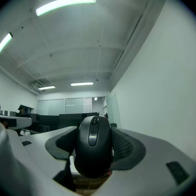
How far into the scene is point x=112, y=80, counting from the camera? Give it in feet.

13.5 ft

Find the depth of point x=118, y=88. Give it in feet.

8.9 ft

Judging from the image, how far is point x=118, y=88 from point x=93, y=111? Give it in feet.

7.5 ft

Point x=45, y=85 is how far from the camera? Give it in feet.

12.4 ft

